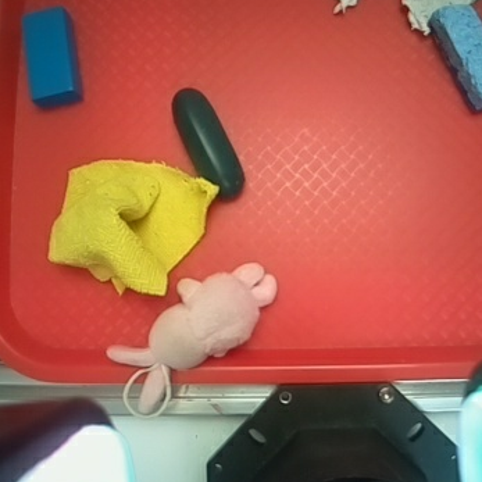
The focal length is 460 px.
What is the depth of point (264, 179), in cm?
29.3
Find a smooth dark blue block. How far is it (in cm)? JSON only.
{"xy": [52, 56], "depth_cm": 28.7}
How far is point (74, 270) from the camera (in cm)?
28.8
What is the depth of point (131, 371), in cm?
27.5
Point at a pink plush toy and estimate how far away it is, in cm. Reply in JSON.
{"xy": [211, 317], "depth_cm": 26.2}
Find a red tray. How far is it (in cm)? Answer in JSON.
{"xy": [461, 285], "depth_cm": 29.1}
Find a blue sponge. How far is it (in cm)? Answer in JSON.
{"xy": [475, 56], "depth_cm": 28.7}
